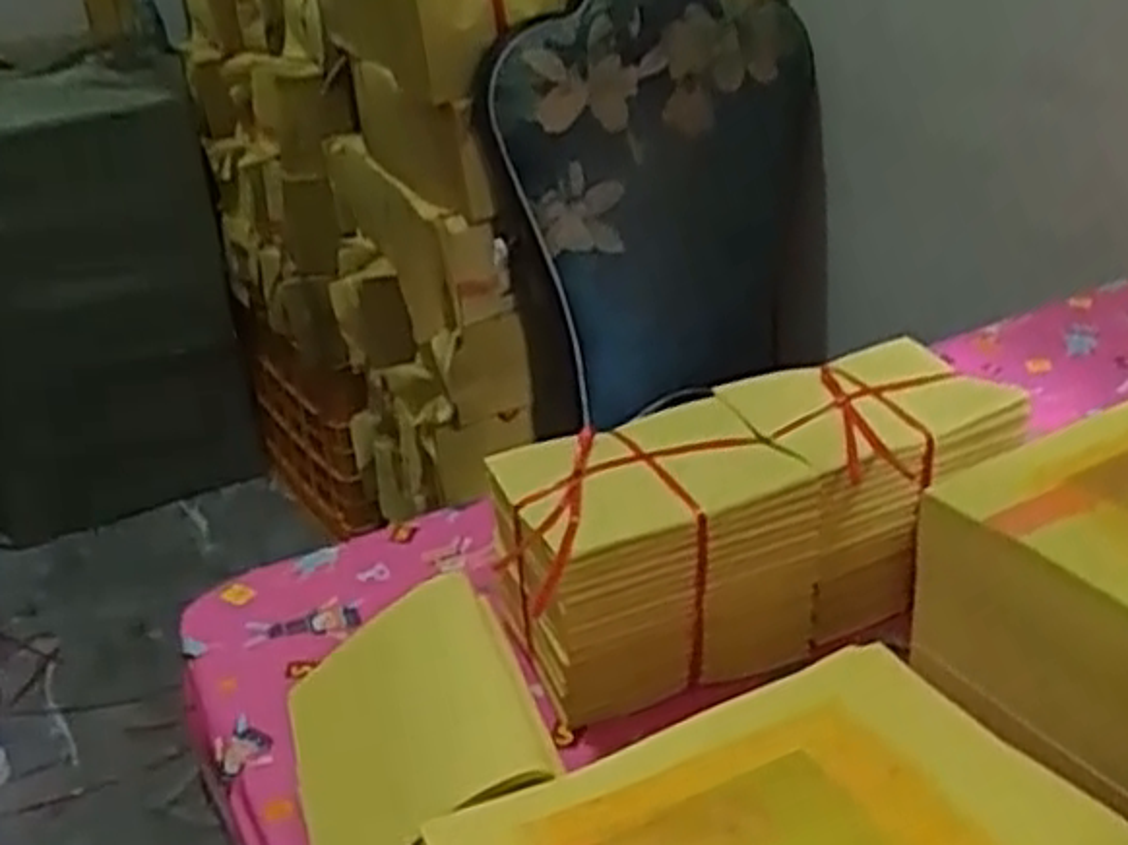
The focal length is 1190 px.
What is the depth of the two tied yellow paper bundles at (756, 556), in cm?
73.7
